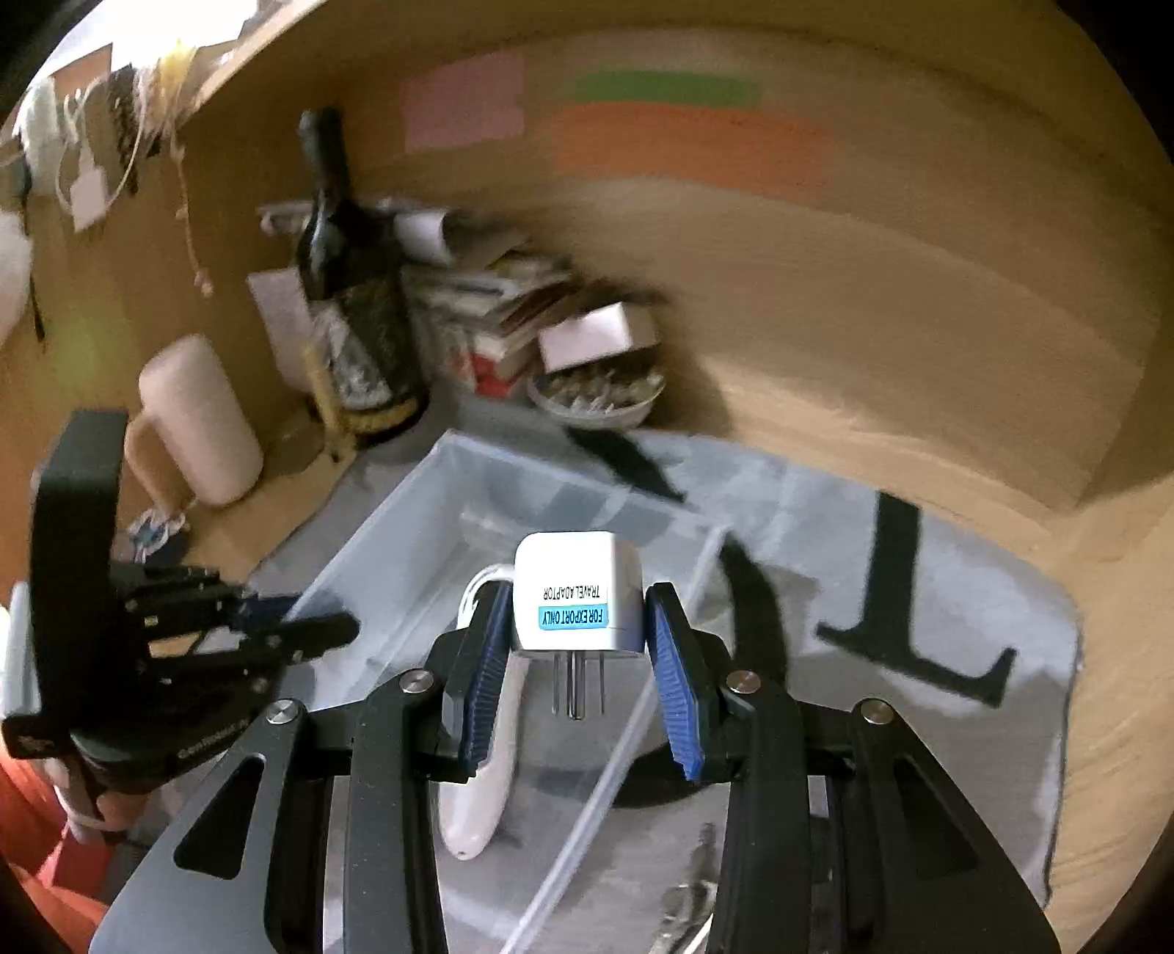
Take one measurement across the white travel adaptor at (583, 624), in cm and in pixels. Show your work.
Actual size ≈ 3.1 cm
Endpoints: (514, 627), (643, 623)
Apparent size = sqrt((643 - 514)^2 + (627 - 623)^2) = 129 px
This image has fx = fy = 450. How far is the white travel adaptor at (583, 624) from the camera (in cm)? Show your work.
Distance from the camera = focal length * actual size / apparent size = 450 * 3.1 / 129 = 10.8 cm
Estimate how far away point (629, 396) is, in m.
0.336
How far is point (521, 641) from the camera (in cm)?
10.3
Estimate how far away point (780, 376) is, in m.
0.333
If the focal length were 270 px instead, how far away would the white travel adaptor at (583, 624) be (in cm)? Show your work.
Distance from the camera = focal length * actual size / apparent size = 270 * 3.1 / 129 = 6.5 cm
